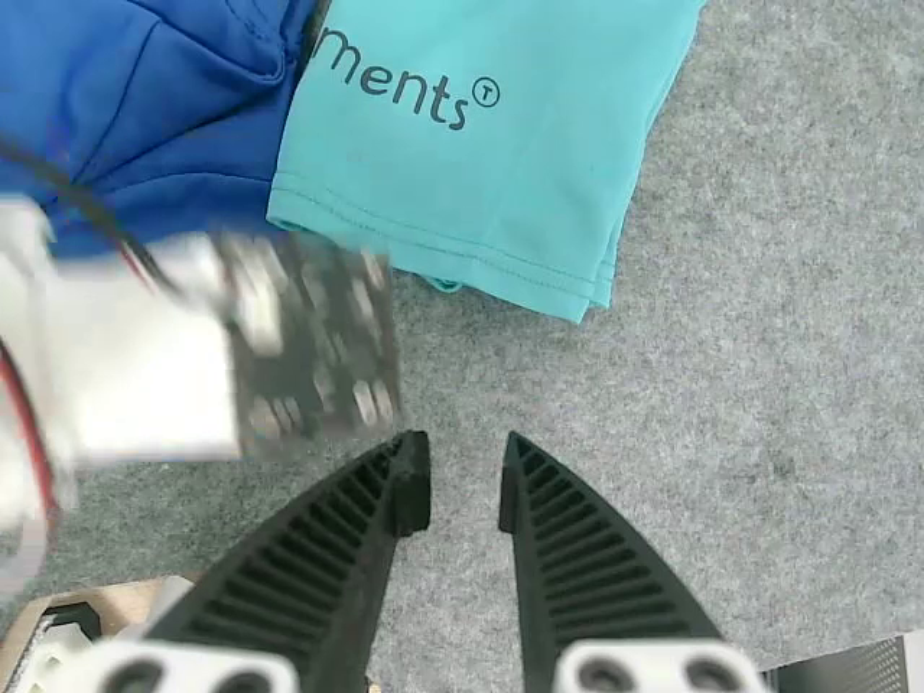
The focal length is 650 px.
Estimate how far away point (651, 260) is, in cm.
29.9
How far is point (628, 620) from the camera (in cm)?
8.5
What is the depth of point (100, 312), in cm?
12.8
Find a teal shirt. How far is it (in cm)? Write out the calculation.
Pixel: (493, 130)
Edges: (310, 61), (640, 166)
Size in pixels = √((640 - 310)² + (166 - 61)²) = 346 px
Real size ≈ 13.3 cm
Distance from the camera = focal length × real size / size in pixels = 650 × 13.3 / 346 = 25.0 cm
